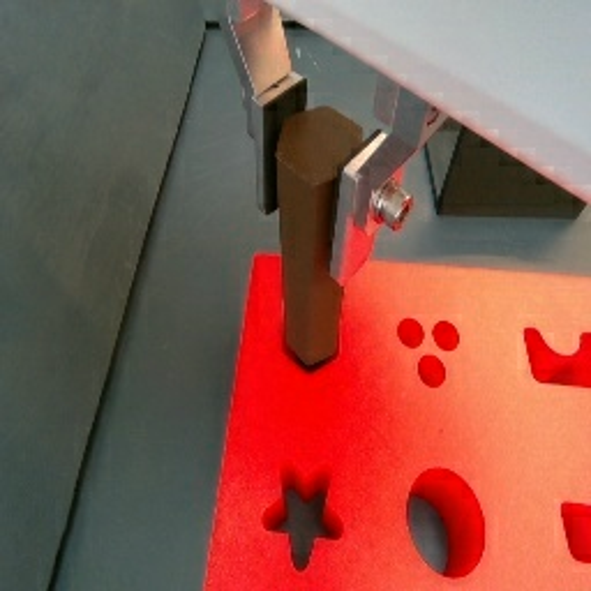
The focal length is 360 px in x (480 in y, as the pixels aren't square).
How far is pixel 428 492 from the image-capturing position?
0.197 metres

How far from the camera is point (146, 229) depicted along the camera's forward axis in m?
0.304

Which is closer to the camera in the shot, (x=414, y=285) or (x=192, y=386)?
(x=414, y=285)

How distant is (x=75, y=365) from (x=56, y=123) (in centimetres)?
13.8

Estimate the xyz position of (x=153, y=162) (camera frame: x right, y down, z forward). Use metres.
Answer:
(-0.123, -0.093, 0.329)

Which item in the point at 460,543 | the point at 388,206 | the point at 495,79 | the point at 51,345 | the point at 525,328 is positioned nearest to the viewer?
the point at 495,79

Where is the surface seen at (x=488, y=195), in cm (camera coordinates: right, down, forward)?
(16.3, -6.3, 29.2)

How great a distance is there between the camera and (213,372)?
25.6cm

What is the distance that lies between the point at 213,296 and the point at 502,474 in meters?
0.206

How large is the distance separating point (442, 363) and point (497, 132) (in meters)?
0.151

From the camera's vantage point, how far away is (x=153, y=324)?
0.275 metres

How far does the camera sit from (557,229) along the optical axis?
29.9 cm

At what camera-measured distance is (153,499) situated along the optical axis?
221mm

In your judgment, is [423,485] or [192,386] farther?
[192,386]

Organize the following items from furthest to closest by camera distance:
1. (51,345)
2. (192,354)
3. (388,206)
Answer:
(192,354)
(51,345)
(388,206)

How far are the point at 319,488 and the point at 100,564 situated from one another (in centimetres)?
13.2

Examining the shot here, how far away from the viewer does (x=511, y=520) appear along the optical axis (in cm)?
16.5

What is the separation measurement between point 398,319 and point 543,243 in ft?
0.565

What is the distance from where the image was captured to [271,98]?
4.98 inches

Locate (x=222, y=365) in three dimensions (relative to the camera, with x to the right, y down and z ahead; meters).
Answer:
(-0.047, 0.036, 0.258)

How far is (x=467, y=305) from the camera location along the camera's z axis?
0.214m

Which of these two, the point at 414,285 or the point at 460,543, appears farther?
the point at 414,285

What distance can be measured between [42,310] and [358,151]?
0.705ft
